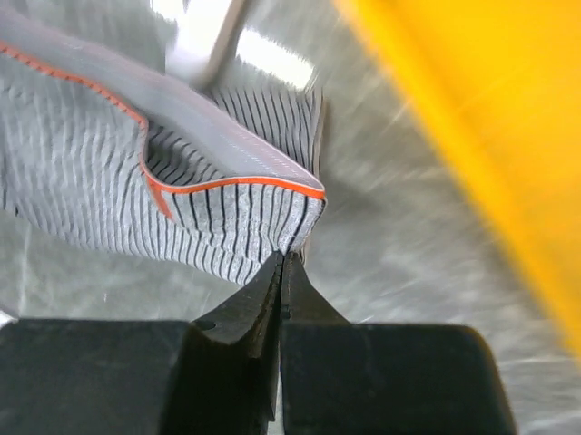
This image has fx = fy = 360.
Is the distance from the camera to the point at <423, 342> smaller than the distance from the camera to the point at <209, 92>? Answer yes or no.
Yes

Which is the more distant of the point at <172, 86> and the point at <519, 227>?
Depth comparison of the point at <172, 86> and the point at <519, 227>: the farther is the point at <519, 227>.

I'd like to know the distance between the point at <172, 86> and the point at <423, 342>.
Taking depth into account, the point at <172, 86> and the point at <423, 342> are 7.3 inches apart.

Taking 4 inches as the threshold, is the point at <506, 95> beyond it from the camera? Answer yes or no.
Yes

